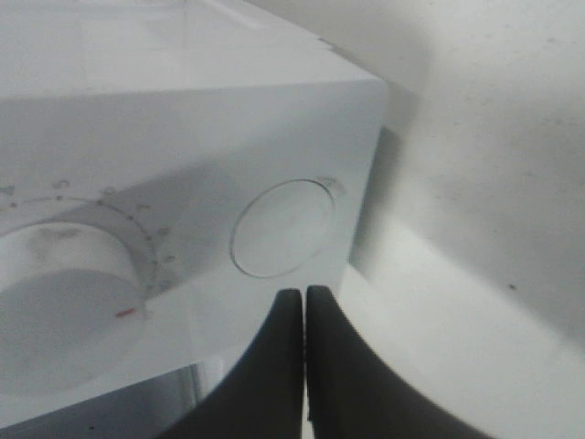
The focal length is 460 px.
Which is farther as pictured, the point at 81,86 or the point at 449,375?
the point at 449,375

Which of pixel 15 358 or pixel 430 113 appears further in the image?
pixel 430 113

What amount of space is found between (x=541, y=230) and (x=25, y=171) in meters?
0.114

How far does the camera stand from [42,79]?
9.2 cm

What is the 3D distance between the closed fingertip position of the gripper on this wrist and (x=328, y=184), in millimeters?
39

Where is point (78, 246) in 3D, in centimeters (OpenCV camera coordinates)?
(-4.5, 0.9, 9.7)

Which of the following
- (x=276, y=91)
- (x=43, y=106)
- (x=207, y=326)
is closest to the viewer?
(x=43, y=106)

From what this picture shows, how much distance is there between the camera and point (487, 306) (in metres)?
0.126

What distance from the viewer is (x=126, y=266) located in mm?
103

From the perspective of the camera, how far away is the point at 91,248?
0.098 metres

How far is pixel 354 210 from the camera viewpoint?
0.141 meters

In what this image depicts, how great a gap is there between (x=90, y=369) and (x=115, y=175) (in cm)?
4.6

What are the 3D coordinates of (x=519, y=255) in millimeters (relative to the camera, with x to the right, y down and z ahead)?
(57, 13, 116)

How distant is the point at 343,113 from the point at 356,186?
0.081ft

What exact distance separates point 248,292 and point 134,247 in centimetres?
3.9

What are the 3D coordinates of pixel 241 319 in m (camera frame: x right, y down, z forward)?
(-0.016, 0.036, 0.143)

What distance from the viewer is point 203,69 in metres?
0.113

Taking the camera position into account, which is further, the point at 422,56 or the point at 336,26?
the point at 336,26

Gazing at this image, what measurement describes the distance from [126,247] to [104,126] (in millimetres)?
31

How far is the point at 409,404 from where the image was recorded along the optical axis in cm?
7.0

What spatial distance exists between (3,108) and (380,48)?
0.116m

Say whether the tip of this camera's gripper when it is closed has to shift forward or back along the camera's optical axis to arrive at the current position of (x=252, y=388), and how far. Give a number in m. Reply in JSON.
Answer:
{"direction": "back", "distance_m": 0.048}

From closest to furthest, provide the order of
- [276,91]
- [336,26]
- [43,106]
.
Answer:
[43,106], [276,91], [336,26]

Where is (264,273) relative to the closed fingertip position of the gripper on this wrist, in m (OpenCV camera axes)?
(-0.009, -0.011, 0.014)

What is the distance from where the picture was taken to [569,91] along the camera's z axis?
0.333 feet

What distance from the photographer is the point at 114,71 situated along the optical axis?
10.2cm

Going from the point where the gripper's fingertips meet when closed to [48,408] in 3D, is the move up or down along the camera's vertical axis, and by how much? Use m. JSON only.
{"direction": "down", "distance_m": 0.026}
